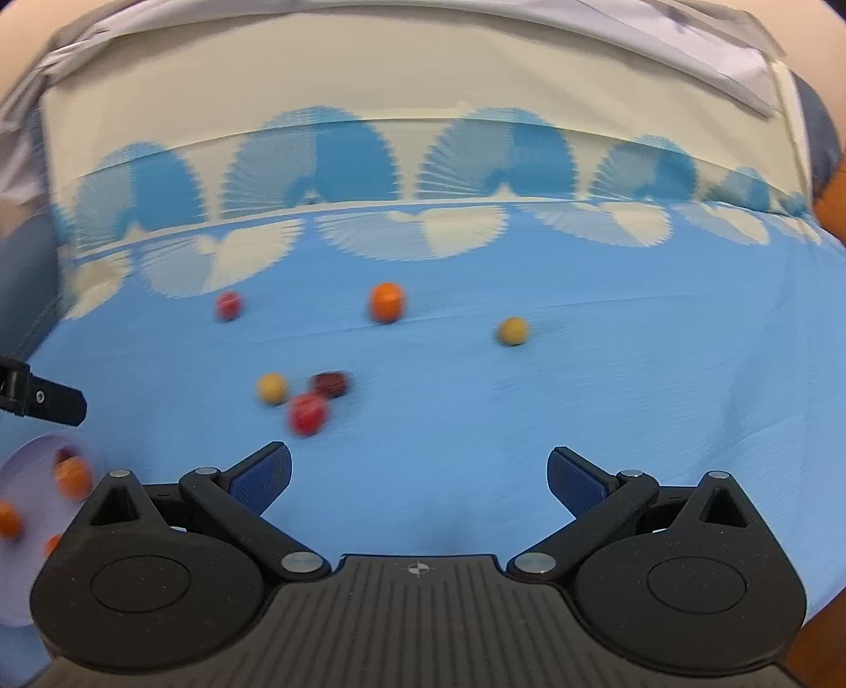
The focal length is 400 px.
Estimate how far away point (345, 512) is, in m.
0.238
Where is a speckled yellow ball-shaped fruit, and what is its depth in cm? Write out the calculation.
Pixel: (271, 388)
Edge pixels: (272, 372), (272, 405)
Size in the image = 405 - 372 = 33 px
True size ~ 2.6 cm
Distance from the camera = focal length * true size / size in the image = 400 * 2.6 / 33 = 31.5 cm
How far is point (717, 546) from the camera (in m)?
0.050
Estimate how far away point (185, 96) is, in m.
0.410
